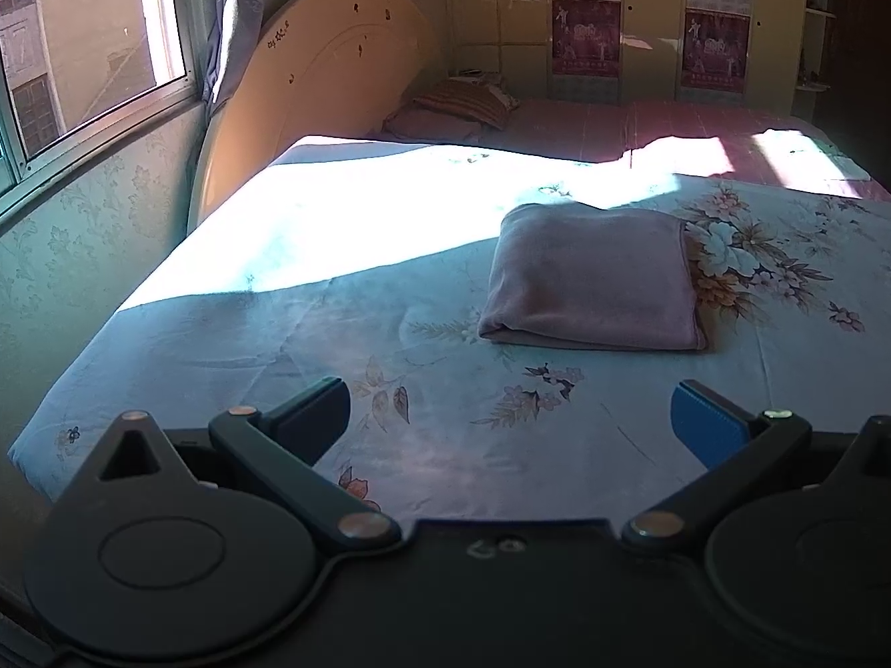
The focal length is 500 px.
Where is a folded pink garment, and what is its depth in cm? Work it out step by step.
Location: (595, 277)
Opposite edges: (490, 271), (692, 281)
Apparent size = sqrt((692 - 490)^2 + (281 - 271)^2) = 202 px
Physical size ≈ 23.2 cm
Depth = focal length * physical size / apparent size = 500 * 23.2 / 202 = 57.4 cm
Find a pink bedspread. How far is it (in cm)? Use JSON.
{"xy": [659, 127], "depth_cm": 189.3}
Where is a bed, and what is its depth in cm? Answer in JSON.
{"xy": [272, 347], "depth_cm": 50.5}
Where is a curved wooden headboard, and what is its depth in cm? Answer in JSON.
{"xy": [325, 67], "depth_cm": 142.0}
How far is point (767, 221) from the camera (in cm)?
72.9
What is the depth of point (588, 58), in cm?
265.1
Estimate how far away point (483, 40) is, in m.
2.675
